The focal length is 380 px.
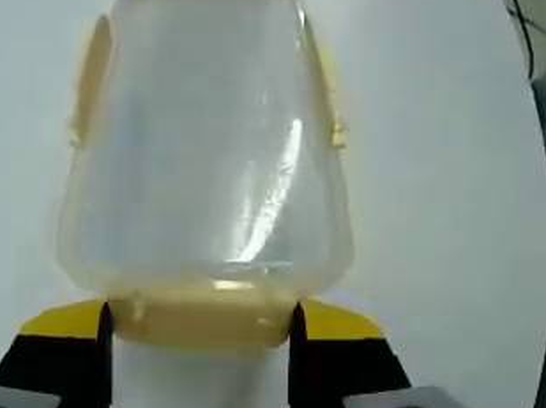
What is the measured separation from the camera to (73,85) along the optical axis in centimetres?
23.7

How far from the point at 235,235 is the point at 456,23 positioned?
331mm

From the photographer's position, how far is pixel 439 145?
0.264 m

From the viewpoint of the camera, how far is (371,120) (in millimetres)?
262

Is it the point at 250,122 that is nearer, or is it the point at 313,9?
the point at 250,122

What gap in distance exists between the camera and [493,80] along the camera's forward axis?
0.992 feet

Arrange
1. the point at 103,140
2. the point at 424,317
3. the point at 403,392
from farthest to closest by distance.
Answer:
the point at 424,317 → the point at 103,140 → the point at 403,392

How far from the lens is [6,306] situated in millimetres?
179

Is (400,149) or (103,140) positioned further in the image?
(400,149)

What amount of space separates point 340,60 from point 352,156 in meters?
0.085

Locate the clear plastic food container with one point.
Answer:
[205,135]

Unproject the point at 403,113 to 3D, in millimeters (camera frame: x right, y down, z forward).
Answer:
(102, -64, 269)

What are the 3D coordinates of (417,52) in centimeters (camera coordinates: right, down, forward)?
(13.5, -12.7, 29.7)

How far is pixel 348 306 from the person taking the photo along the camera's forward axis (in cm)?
21.4

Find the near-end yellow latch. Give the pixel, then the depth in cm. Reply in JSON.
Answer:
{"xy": [205, 315], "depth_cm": 11.5}

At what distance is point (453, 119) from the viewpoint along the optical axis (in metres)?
0.276

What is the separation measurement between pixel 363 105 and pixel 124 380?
9.47 inches

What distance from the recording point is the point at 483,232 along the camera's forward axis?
0.244 m

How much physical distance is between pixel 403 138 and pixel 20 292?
0.905ft
